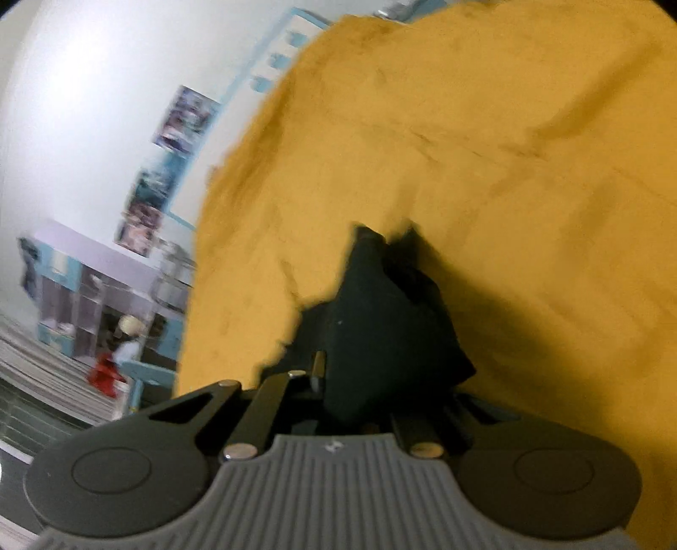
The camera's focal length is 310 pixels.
Estimate the camera's range to the point at (196, 289).
155 centimeters
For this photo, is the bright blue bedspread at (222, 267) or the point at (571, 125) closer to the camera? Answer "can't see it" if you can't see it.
can't see it
What's the range from the camera to the point at (456, 84)?
39 centimeters
Where in the image can you see a yellow bedspread? Answer "can't see it" if you can't see it.
(508, 169)
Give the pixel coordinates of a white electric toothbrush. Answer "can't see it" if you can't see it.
can't see it
